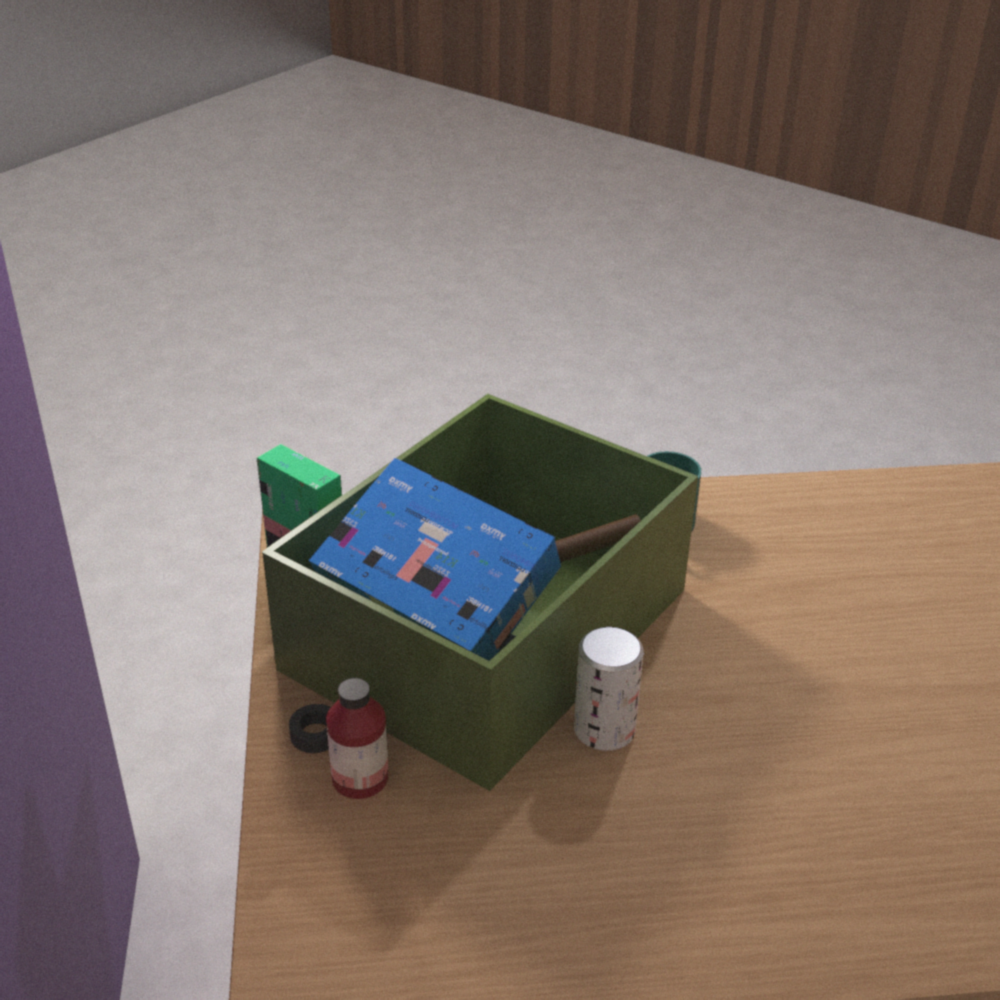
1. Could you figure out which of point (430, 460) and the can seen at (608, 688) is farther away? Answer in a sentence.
Out of point (430, 460) and the can seen at (608, 688), the one further from the camera is point (430, 460).
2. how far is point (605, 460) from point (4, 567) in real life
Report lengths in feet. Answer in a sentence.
Point (4, 567) and point (605, 460) are 2.3 ft apart.
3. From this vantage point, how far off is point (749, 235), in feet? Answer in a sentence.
The image puts point (749, 235) at a depth of 13.6 ft.
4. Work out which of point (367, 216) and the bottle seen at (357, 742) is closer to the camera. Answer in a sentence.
Of point (367, 216) and the bottle seen at (357, 742), the lower depth value goes to the bottle seen at (357, 742).
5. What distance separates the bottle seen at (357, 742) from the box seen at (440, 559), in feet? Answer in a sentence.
Measured in 3D, the distance from the bottle seen at (357, 742) to the box seen at (440, 559) is 0.7 ft.
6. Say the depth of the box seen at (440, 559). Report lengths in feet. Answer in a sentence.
In camera coordinates, the box seen at (440, 559) has a depth of 4.6 ft.
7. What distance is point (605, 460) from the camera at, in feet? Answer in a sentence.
Point (605, 460) is at a depth of 5.2 ft.
